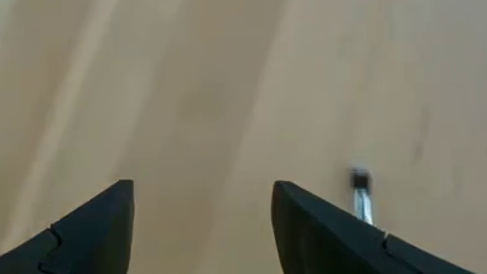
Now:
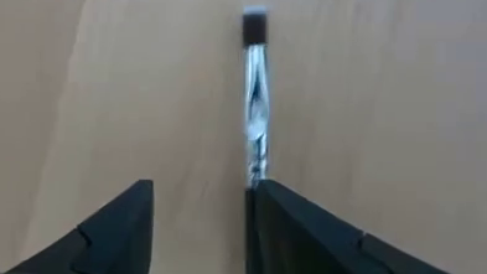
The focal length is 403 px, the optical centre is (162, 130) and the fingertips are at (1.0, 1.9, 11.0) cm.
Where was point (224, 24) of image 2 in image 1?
[338, 173]
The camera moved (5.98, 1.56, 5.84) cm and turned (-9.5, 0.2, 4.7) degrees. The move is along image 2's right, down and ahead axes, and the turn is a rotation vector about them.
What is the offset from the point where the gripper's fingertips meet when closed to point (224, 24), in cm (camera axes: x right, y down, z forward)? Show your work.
In image 1: (338, 173)
Lens distortion: small
Without the rotation = (338, 173) rotated by (9.5, -0.2, -4.7) degrees = (336, 92)
Parallax in x = 336 − 224 = 112 px
Pixels from centre = 336 − 162 = 174 px
Depth = (focal length × move right − pixels from centre × move ahead) ÷ parallax = (403 × 5.98 − 174 × 5.84) ÷ 112 = (2409.94 − 1016.16) ÷ 112 = 1393.78 ÷ 112 = 12.4 cm
Right of the camera = (x − centre x) × depth ÷ focal length = (224 − 162) × 12.4 ÷ 403 = 1.9 cm
Down from the camera = (y − centre y) × depth ÷ focal length = (24 − 130) × 12.4 ÷ 403 = -3.3 cm
Offset = (right, down, depth) − fingertips = (1.9, -3.3, 12.4) − (1.0, 1.9, 11.0) = (0.9, -5.2, 1.4) cm
Is that point where the fingertips would close? no
